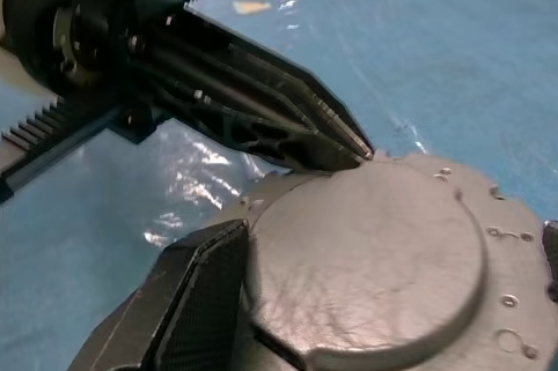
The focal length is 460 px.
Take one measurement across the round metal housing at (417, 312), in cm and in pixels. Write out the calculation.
Physical size: about 6.1 cm
Edge pixels: (243, 312), (557, 312)
Size in the image = 557 - 243 = 314 px
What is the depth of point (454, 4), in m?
0.276
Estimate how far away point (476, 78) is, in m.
0.215
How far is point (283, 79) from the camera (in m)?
0.125
